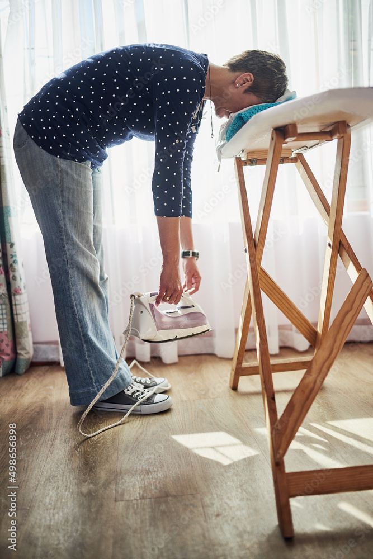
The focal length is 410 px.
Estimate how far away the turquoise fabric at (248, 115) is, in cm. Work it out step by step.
Opposite edges: (226, 141), (278, 102)
True size ~ 14.4 cm
Size in pixels = sqrt((278 - 226)**2 + (141 - 102)**2) = 65 px
Distance from the camera = focal length * true size / size in pixels = 410 * 14.4 / 65 = 90.8 cm
